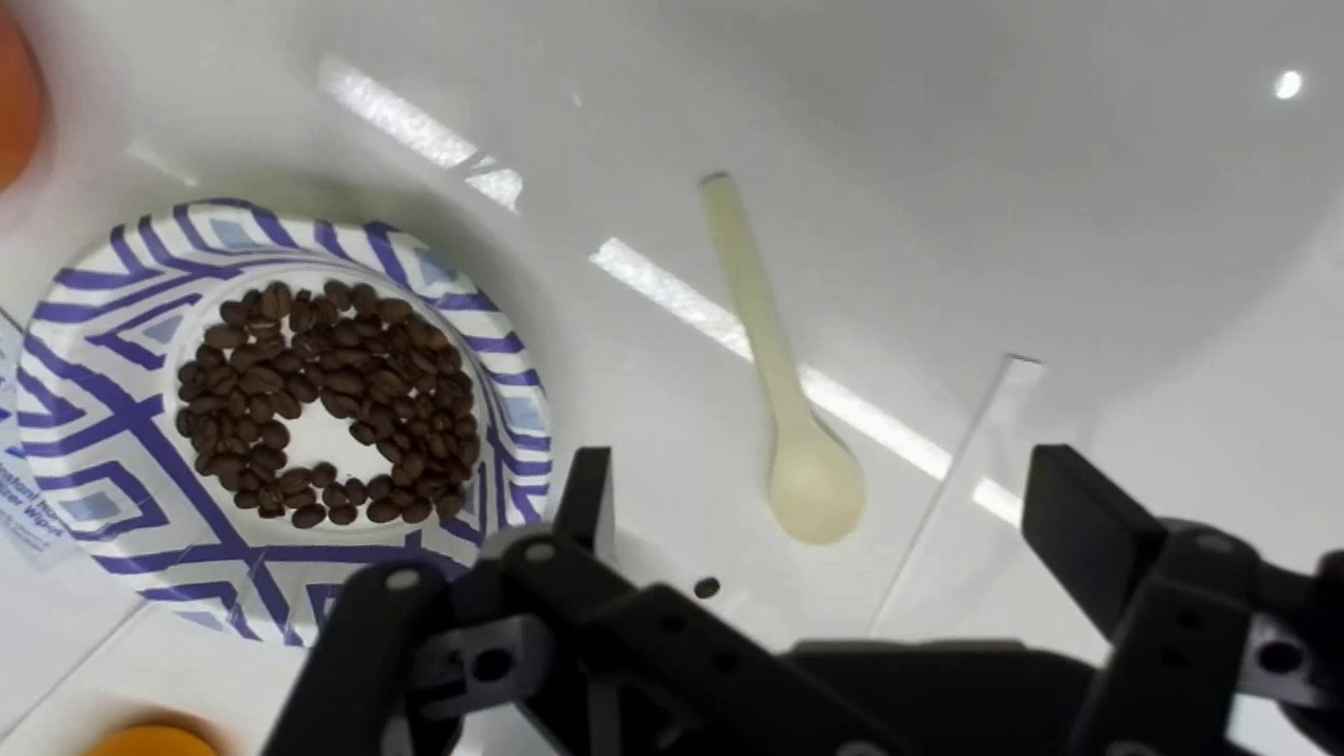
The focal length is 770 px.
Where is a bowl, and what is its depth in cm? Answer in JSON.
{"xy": [249, 573], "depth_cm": 25.7}
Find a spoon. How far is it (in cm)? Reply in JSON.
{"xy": [814, 468], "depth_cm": 29.9}
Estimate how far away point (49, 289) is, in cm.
20.7
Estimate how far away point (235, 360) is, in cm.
24.6
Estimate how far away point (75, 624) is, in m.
0.291
